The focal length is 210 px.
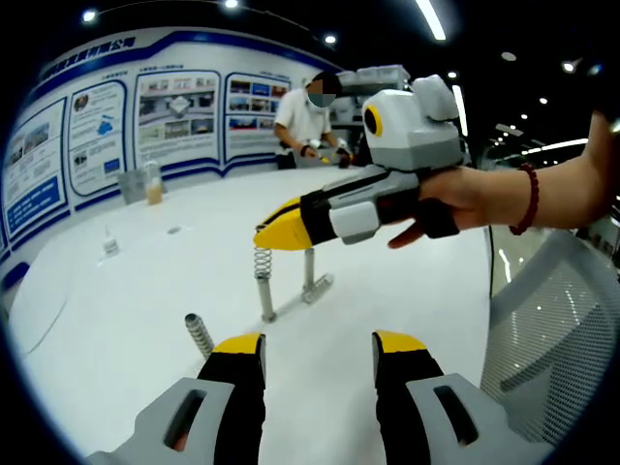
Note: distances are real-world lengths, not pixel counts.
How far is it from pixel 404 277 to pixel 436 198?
0.165 meters

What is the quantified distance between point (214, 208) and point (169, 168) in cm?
166.8

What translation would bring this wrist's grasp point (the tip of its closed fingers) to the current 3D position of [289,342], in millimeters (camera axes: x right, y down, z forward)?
(-29, 46, 68)

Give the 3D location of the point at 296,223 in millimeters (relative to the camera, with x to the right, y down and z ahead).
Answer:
(-12, -10, 143)

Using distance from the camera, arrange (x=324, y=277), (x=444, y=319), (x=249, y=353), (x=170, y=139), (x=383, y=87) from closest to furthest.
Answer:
(x=249, y=353) → (x=444, y=319) → (x=324, y=277) → (x=170, y=139) → (x=383, y=87)

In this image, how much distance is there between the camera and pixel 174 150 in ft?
5.149

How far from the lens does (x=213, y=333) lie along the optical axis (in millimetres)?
182

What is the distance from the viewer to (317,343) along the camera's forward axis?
183mm

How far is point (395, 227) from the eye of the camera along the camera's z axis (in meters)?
0.464

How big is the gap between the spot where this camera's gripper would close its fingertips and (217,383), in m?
0.072

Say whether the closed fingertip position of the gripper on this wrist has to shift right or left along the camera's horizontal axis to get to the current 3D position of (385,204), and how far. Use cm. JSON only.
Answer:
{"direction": "right", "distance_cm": 4.6}

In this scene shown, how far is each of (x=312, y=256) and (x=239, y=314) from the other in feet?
0.359

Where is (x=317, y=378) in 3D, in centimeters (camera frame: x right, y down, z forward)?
(0.2, 12.2, 14.7)

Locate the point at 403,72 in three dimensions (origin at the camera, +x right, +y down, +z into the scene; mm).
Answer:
(1045, -1942, 1659)

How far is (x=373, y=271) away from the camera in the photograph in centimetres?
29.7

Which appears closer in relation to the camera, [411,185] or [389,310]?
[411,185]

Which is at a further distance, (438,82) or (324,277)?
(324,277)

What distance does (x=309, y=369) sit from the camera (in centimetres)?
15.5

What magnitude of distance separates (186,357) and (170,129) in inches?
85.39

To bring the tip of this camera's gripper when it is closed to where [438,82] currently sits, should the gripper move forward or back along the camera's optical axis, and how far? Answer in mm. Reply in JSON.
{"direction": "back", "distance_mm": 23}

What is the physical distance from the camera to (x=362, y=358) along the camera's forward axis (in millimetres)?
165

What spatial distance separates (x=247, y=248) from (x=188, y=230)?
19.3cm

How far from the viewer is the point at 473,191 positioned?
0.126 meters

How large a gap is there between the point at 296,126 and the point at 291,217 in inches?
59.24

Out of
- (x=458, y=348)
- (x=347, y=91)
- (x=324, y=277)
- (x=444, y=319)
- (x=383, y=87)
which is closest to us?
(x=458, y=348)

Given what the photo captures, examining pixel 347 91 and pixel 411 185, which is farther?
pixel 347 91

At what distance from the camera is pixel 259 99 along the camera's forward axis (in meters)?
2.021
